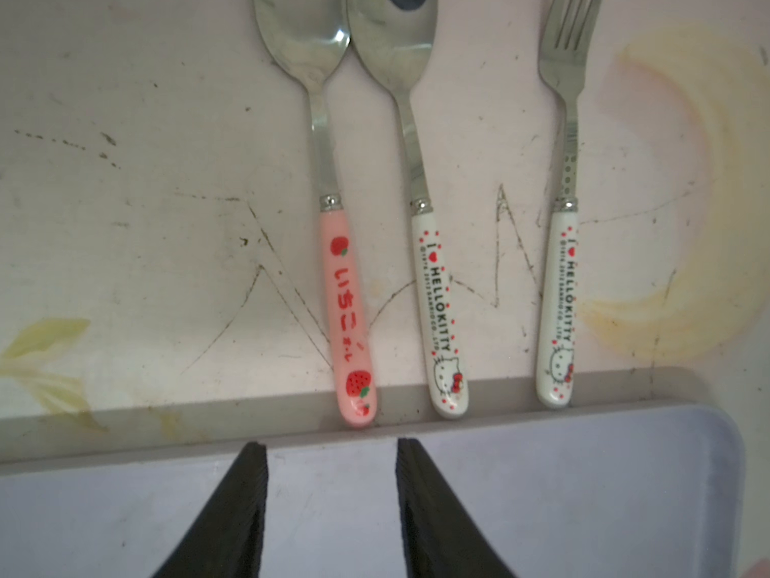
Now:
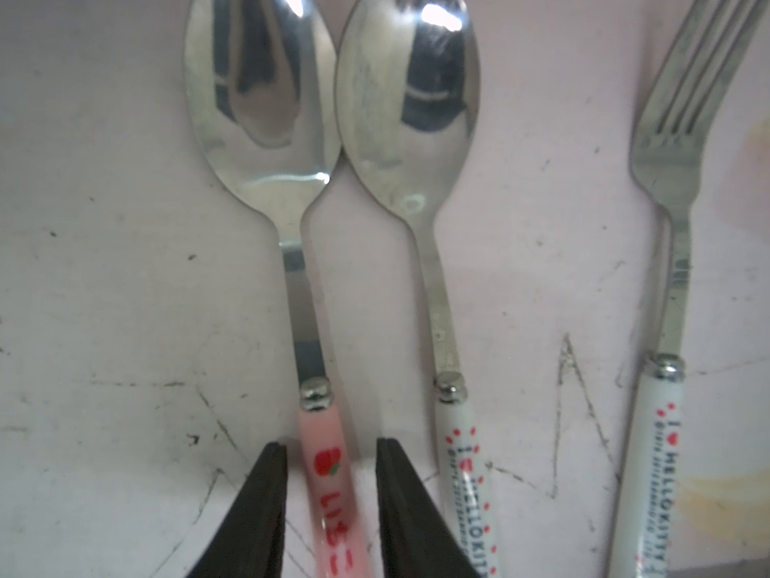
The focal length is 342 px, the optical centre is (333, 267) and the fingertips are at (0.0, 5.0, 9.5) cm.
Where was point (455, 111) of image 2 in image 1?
out of view
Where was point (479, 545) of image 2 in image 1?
[442, 317]
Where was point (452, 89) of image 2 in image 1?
out of view
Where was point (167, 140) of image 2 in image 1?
[235, 27]
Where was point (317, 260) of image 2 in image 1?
[332, 117]
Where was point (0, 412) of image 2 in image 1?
[111, 210]
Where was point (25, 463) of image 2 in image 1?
[125, 251]
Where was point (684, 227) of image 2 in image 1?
[573, 108]
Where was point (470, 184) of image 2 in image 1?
[434, 72]
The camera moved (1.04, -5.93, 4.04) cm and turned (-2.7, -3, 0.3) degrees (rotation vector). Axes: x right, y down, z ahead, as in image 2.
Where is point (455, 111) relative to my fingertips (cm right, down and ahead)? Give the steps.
Same point in image 1: out of view, so can't triangulate
Depth ≈ 8.0 cm
Right of the camera ≈ 2.9 cm
Down from the camera ≈ -3.4 cm
Offset = (right, down, depth) - fingertips = (2.9, -3.4, 8.0) - (0.0, 5.0, 9.5) = (2.9, -8.4, -1.5) cm
Between the fingers? no
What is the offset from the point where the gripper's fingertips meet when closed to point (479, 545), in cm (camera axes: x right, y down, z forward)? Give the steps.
Same point in image 1: (442, 317)
Lens distortion: small
Without the rotation = (442, 317) rotated by (2.7, 3, -0.3) degrees = (462, 301)
Shift in y = 301 - 545 = -244 px
Pixels from centre = 301 - 267 = 34 px
Depth = (focal length · move down - pixels from centre · move ahead) / shift = (342 · (-5.93) - 34 · 4.04) / (-244) = (-2028.06 - 137.36) / (-244) = -2165.42 / (-244) = 8.9 cm
Right of the camera ≈ 3.8 cm
Down from the camera ≈ 6.8 cm
Offset = (right, down, depth) - fingertips = (3.8, 6.8, 8.9) - (0.0, 5.0, 9.5) = (3.8, 1.8, -0.6) cm
Between the fingers? maybe
